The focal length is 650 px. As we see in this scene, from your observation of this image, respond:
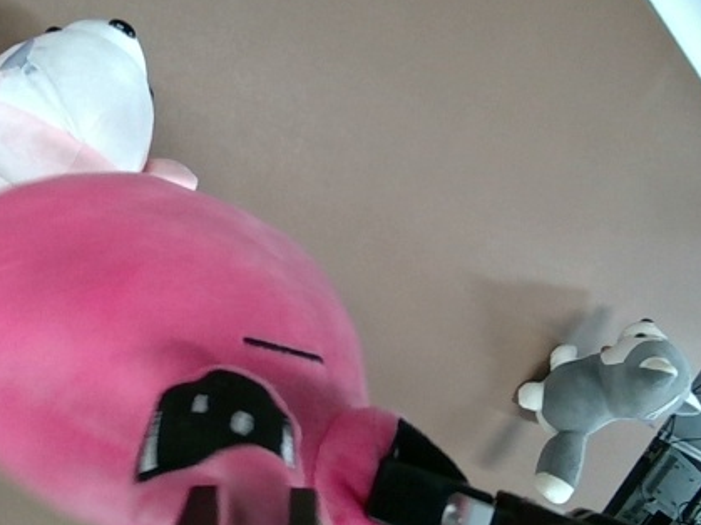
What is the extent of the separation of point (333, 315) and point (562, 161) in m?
0.611

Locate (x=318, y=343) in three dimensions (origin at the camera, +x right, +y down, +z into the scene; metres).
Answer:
(-0.013, 0.032, 0.255)

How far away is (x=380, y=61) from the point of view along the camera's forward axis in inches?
24.48

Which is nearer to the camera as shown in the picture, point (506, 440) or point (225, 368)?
point (225, 368)

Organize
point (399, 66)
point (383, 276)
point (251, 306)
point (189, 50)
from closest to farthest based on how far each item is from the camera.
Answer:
point (251, 306)
point (189, 50)
point (399, 66)
point (383, 276)

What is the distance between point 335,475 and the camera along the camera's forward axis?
0.911 ft

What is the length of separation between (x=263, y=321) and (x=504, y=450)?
79.2cm

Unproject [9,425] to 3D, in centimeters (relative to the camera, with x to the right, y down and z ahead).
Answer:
(-11.5, 5.5, 20.6)

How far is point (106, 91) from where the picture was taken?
1.156 ft

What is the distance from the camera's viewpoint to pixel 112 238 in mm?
231

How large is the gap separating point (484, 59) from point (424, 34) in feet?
0.274

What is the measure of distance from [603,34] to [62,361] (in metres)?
0.732

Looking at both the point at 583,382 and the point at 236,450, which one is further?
the point at 583,382

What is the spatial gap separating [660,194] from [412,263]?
0.422 metres

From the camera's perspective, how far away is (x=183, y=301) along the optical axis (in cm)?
22.7

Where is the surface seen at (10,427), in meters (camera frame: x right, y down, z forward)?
(-0.115, 0.055, 0.206)

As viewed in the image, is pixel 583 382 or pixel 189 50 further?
pixel 583 382

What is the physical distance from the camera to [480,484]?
3.094 ft

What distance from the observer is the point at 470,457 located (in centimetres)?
90.8

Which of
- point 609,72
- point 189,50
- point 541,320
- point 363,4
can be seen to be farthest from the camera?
point 541,320

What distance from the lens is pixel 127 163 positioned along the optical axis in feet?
1.231

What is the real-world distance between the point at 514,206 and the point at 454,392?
0.245 meters

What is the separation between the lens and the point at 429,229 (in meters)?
0.724
